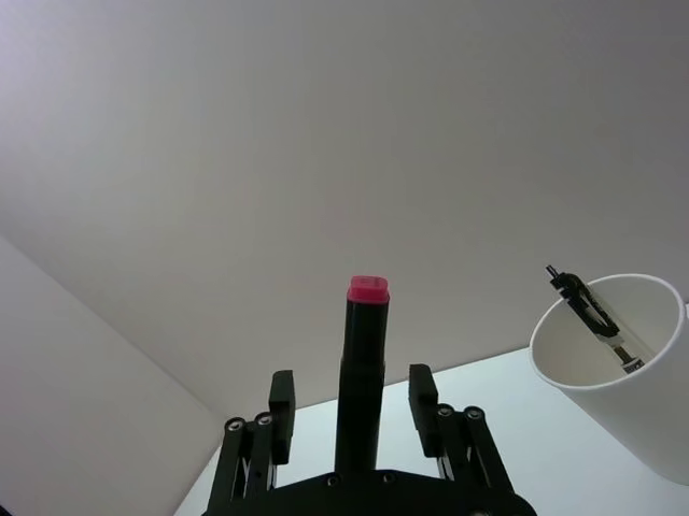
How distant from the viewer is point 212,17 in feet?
1.130

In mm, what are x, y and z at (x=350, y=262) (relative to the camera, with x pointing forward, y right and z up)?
(472, 9, -5)

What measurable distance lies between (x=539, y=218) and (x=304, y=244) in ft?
0.800

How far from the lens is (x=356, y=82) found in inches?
13.22

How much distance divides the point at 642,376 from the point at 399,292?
0.279 metres

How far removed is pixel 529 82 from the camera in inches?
11.48

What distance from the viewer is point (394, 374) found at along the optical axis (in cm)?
57.6

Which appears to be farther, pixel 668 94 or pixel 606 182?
pixel 606 182

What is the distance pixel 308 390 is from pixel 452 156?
1.603 feet

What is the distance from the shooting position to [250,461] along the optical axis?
0.121 metres

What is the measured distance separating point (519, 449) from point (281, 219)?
322 millimetres

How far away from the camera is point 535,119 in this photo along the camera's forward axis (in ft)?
1.005

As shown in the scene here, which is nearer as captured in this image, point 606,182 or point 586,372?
point 586,372

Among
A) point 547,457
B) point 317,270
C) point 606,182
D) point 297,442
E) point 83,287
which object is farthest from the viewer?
point 83,287

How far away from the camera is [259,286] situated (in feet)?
1.842

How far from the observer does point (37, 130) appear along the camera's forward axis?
1.724 ft

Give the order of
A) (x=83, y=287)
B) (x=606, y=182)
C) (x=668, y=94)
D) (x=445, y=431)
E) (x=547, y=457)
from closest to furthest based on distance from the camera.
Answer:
(x=445, y=431), (x=668, y=94), (x=606, y=182), (x=547, y=457), (x=83, y=287)

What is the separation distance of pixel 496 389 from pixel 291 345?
30.2cm

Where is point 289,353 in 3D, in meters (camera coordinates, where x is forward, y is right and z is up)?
(0.645, -0.081, -0.144)

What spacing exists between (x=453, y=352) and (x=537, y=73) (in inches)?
12.70

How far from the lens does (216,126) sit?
41.5cm

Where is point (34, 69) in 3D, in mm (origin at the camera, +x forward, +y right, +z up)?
(459, -336, 207)
